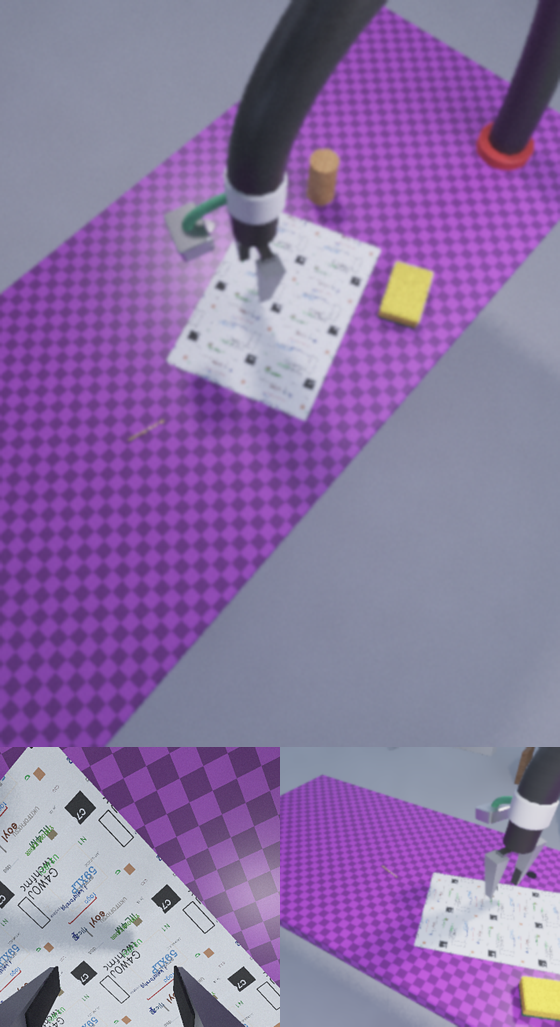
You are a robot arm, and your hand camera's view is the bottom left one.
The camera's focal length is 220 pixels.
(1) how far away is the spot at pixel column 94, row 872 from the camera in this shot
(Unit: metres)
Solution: 0.164 metres
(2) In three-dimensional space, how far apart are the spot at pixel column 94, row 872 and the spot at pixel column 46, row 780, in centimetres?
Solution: 7.0 centimetres
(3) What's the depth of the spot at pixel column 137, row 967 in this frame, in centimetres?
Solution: 17.4 centimetres
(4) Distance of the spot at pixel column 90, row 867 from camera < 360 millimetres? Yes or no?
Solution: yes
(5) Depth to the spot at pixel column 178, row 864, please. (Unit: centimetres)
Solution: 16.4 centimetres
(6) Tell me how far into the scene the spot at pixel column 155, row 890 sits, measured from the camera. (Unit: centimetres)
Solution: 16.6 centimetres
